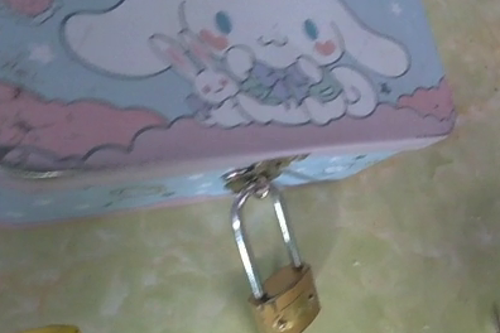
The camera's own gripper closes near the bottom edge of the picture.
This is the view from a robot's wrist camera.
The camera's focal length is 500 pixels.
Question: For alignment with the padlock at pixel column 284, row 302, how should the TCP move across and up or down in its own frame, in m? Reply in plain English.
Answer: To center the padlock at pixel column 284, row 302 on the tool axis, the gripper moves 0.02m left and 0.07m down.

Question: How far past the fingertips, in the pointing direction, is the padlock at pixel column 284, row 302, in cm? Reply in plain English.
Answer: The forward distance from the fingertips along the approach axis to the padlock at pixel column 284, row 302 is 8cm.

